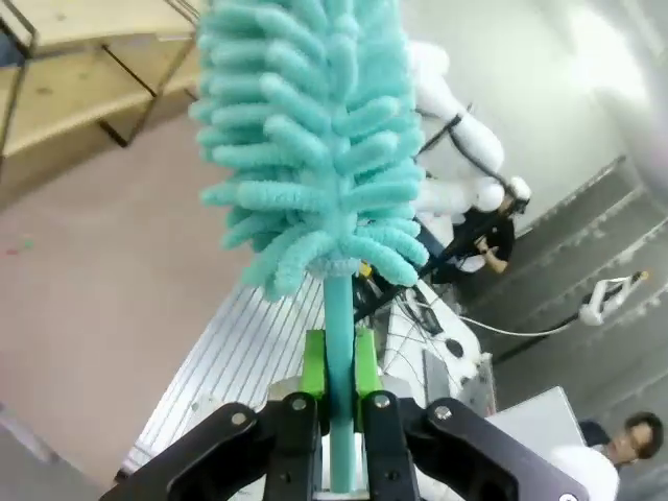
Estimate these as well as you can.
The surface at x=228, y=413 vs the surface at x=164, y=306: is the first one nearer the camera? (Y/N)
Y
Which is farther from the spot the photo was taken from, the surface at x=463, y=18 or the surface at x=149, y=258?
surface at x=463, y=18
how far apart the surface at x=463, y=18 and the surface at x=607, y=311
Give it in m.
3.107
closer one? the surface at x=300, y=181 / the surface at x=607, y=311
surface at x=300, y=181
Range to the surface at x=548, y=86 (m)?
3.167
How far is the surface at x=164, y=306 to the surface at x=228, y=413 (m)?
0.614
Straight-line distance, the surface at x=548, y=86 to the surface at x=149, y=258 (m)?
3.973
